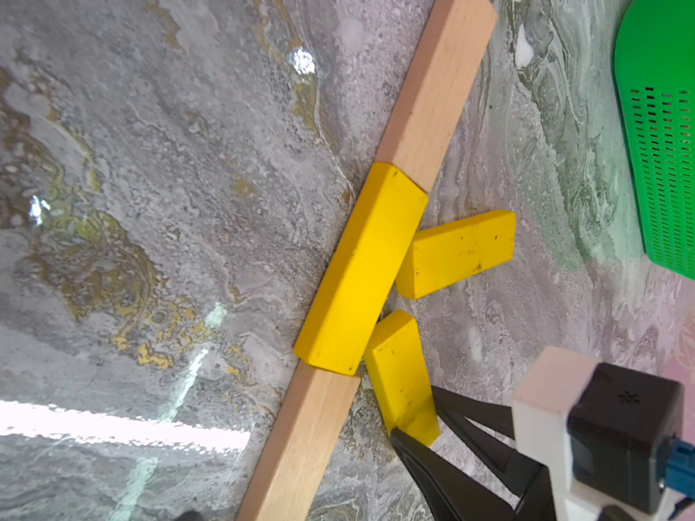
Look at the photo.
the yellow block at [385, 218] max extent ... 9.0 cm
